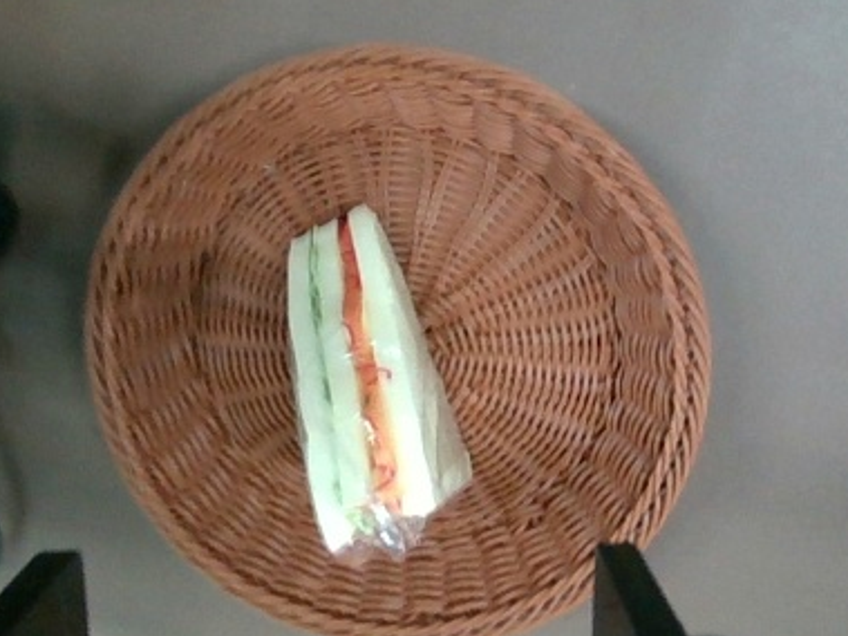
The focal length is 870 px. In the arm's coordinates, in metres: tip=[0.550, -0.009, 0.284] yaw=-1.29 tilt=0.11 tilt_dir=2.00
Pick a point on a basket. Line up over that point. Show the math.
Basket: at (564, 397)
Going straight down, the gripper lands at: (490, 281)
Error right in the image ≈ 0.037 m
Error up in the image ≈ -0.061 m
Image right, in the arm's axes = (cos(yaw), sin(yaw)) = (cos(-1.29), sin(-1.29)) = (0.277, -0.961)
Image up, in the arm's axes = (-sin(yaw), cos(yaw)) = (0.961, 0.277)
Move = error right × image right + error up × image up = 0.037 × (0.277, -0.961) + (-0.061) × (0.961, 0.277) = (-0.048, -0.052) m
Target = tip + move = (0.550, -0.009) + (-0.048, -0.052) = (0.502, -0.061) m
Length of the move = √((-0.048)² + (-0.052)²) = 0.071 m
Lined up before moving (within 0.02 m)? 0.071 ≥ 0.02, so no
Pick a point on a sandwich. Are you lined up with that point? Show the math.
Sandwich: at (363, 388)
Going straight down, the gripper lands at: (490, 281)
Error right in the image ≈ -0.049 m
Error up in the image ≈ -0.032 m
Image right, in the arm's axes = (cos(yaw), sin(yaw)) = (cos(-1.29), sin(-1.29)) = (0.277, -0.961)
Image up, in the arm's axes = (-sin(yaw), cos(yaw)) = (0.961, 0.277)
Move = error right × image right + error up × image up = -0.049 × (0.277, -0.961) + (-0.032) × (0.961, 0.277) = (-0.044, 0.038) m
Target = tip + move = (0.550, -0.009) + (-0.044, 0.038) = (0.506, 0.029) m
Length of the move = √((-0.044)² + 0.038²) = 0.058 m
Lined up (within 0.02 m)? 0.058 ≥ 0.02, so no
